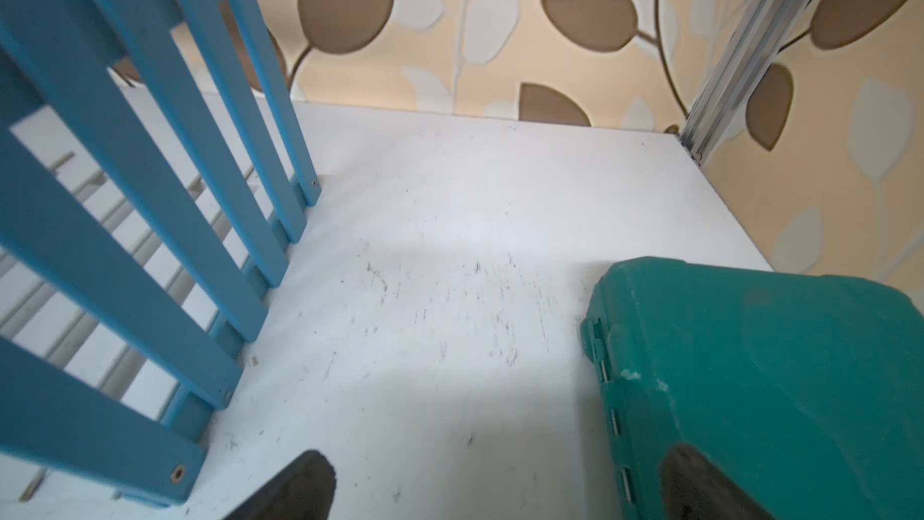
[INFO] measured depth of the green case at <787, 400>: 6.0 in
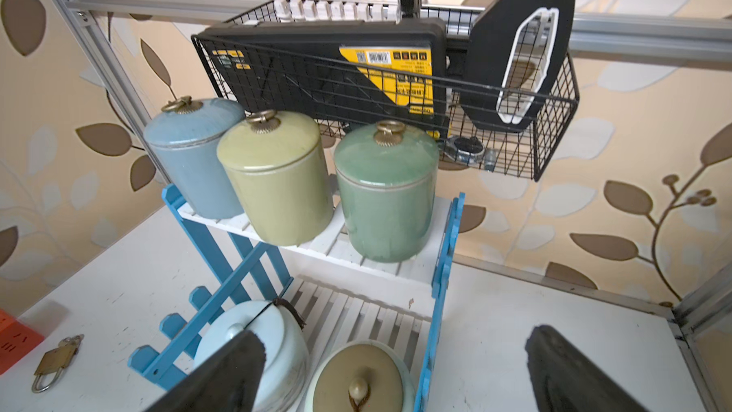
[INFO] measured depth of the sage green canister at <386, 189>: 7.3 in
